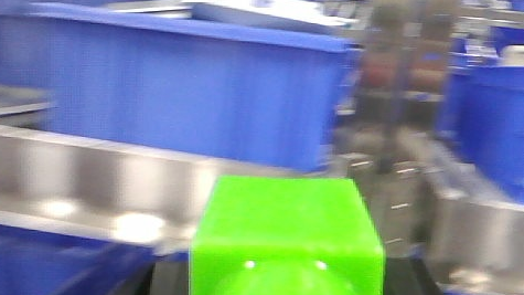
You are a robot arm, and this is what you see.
- the blue bin located at <184, 83> major axis length: 341 millimeters
- distance from the green block located at <286, 233> to the blue bin located at <184, 83>: 535 millimeters
- the blue bin located at <184, 83> est. width: 147 millimeters
